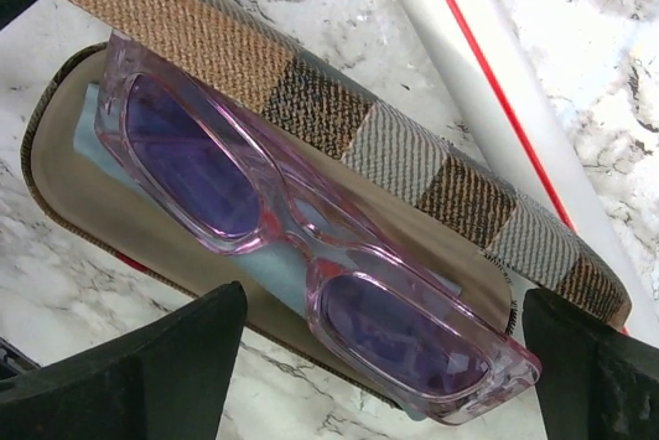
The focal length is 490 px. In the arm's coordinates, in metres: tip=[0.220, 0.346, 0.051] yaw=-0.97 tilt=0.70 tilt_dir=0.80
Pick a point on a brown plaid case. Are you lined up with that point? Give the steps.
Brown plaid case: pixel (169, 11)
Where the gripper would land if lowered straight down: (381, 301)
Gap right in the image ≈ -0.024 m
Gap up in the image ≈ 0.071 m
Image right, in the arm's axes = (cos(yaw), sin(yaw)) = (cos(-0.97), sin(-0.97)) = (0.565, -0.825)
Image up, in the arm's axes = (-sin(yaw), cos(yaw)) = (0.825, 0.565)
Move = gap right · image right + gap up · image up = -0.024 · (0.565, -0.825) + 0.071 · (0.825, 0.565) = (0.045, 0.060) m
New position = tip + move = (0.220, 0.346) + (0.045, 0.060) = (0.265, 0.406) m
Distance to move = √(0.045² + 0.060²) = 0.075 m
Lined up (within 0.02 m)? 0.075 ≥ 0.02, so no
